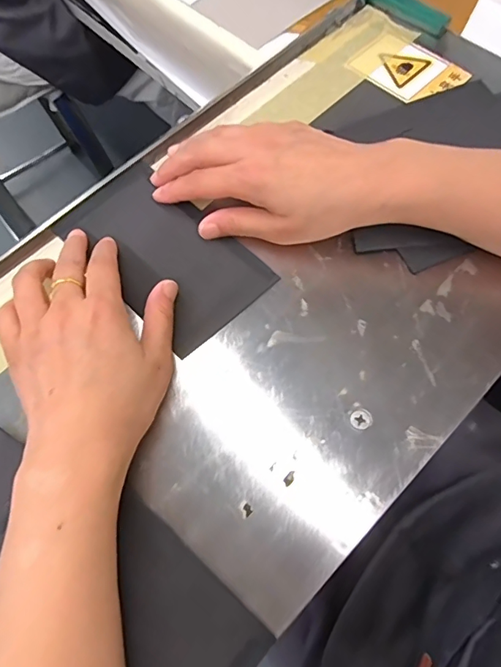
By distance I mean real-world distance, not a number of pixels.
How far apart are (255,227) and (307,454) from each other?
0.148 m

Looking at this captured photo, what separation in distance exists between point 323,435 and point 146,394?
0.104 meters

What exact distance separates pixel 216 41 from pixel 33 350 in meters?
0.538

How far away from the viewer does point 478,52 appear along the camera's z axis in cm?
39.6

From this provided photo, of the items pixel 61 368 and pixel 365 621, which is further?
pixel 365 621

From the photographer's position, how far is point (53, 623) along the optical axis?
195 mm

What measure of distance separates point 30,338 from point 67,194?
60.18 inches

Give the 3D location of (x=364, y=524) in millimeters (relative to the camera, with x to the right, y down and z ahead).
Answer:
(62, 104, 254)

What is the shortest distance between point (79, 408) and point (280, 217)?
16.4cm

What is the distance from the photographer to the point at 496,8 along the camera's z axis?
0.614m

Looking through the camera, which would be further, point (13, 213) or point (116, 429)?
point (13, 213)

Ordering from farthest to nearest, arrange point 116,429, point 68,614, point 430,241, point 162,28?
point 162,28 → point 430,241 → point 116,429 → point 68,614

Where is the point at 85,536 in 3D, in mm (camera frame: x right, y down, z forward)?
(-75, 93, 214)

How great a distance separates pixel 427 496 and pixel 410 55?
1.304ft

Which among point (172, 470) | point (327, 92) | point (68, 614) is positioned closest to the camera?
point (68, 614)

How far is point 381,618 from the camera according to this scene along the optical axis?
1.383 ft

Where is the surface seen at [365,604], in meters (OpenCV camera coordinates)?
(0.104, 0.246, 0.425)

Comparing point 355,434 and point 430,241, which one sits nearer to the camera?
point 355,434

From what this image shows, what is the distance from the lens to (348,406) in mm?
281

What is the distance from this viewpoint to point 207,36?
62.4cm

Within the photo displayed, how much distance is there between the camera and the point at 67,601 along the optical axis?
19.9cm

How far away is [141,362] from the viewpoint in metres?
0.263

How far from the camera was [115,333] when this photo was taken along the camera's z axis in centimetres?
25.9
